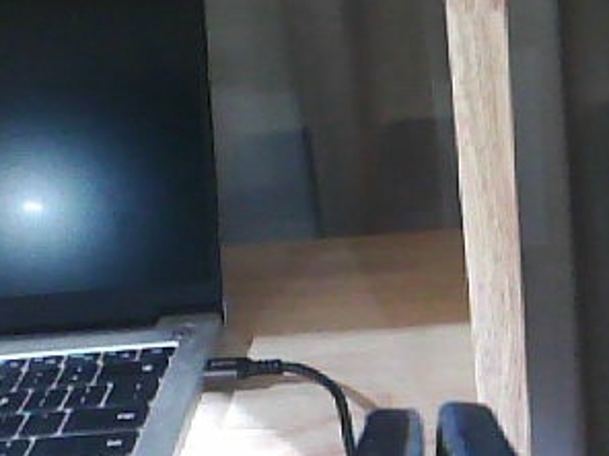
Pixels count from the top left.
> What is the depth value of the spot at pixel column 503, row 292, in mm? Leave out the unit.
337
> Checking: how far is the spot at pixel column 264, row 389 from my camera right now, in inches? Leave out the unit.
19.2
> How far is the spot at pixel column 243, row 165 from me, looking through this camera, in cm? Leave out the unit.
73.1
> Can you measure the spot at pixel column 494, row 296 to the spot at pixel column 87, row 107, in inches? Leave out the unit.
11.7
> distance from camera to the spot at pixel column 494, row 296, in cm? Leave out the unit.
33.9
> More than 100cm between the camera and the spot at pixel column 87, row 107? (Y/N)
N
